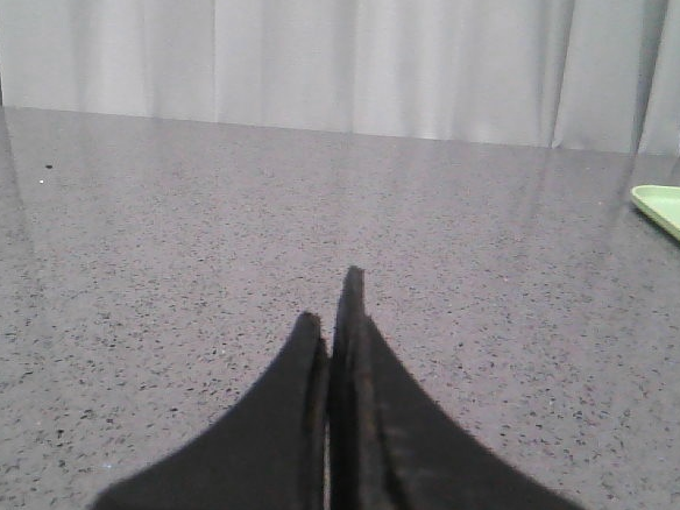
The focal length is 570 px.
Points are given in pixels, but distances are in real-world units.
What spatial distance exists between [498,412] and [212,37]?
616 millimetres

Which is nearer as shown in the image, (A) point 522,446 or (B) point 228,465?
(B) point 228,465

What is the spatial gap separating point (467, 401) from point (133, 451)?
0.457 ft

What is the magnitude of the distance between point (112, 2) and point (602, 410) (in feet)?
2.31

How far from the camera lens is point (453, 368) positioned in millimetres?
279

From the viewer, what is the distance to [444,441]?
0.246 feet

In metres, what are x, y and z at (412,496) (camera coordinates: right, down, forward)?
(0.008, 0.026, 0.062)

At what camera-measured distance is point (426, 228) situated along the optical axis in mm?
448

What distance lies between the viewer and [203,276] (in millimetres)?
353

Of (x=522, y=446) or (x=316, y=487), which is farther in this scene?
(x=522, y=446)

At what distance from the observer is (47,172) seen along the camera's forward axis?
51.9 centimetres

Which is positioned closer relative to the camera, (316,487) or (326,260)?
(316,487)

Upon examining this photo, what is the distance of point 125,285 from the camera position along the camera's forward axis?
337 millimetres

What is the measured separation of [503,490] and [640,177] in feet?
2.14

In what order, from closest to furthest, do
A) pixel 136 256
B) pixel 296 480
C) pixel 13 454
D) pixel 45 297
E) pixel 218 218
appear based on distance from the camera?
pixel 296 480 → pixel 13 454 → pixel 45 297 → pixel 136 256 → pixel 218 218

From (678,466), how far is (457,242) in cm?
22.0

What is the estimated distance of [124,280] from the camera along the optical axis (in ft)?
1.12

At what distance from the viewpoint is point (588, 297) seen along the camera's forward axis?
35.6cm

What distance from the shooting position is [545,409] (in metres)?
0.26

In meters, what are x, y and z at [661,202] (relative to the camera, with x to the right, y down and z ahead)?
(0.302, -0.050, 0.538)

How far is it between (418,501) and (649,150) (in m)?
0.80

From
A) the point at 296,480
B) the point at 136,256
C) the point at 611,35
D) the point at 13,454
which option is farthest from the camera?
the point at 611,35

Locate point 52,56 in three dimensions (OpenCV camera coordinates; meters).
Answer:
(-0.369, -0.255, 0.728)
